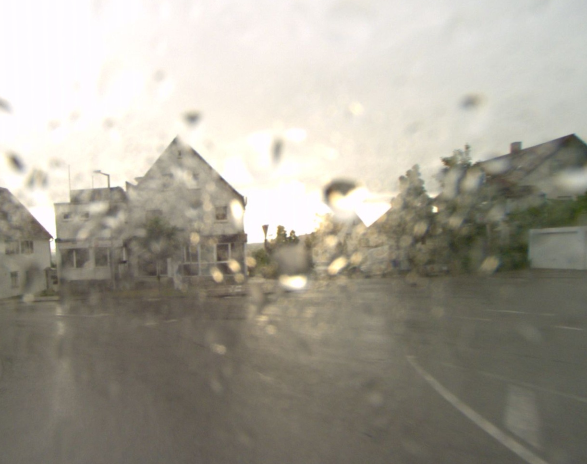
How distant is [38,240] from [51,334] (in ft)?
113

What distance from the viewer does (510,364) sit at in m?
7.20

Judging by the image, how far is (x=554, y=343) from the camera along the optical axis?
28.9 ft

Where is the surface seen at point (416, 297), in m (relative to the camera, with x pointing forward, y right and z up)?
(18.37, 4.37, -2.58)

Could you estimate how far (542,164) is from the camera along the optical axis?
136 feet

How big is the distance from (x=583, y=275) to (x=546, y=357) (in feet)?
73.8

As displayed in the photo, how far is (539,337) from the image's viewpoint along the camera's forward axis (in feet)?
30.5

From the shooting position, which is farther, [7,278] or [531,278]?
[7,278]

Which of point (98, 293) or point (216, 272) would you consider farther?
point (216, 272)

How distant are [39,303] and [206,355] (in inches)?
876

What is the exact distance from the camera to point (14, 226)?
37.7 metres

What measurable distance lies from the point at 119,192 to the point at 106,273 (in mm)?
6470

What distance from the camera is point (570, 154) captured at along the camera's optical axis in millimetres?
42679

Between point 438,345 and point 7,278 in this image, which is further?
point 7,278

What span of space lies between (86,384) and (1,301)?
28084 millimetres

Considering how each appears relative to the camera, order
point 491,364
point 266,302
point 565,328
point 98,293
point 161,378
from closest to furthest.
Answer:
point 161,378, point 491,364, point 565,328, point 266,302, point 98,293

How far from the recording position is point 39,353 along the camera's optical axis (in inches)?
375

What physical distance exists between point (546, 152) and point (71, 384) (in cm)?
4344

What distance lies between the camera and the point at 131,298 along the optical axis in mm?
24308

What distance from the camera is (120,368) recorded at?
755 cm

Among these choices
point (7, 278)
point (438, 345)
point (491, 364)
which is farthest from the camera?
point (7, 278)

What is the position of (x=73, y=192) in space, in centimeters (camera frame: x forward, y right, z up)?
(3230, -1756, 338)

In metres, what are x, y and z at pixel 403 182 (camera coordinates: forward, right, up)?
(34.95, 7.08, 3.33)
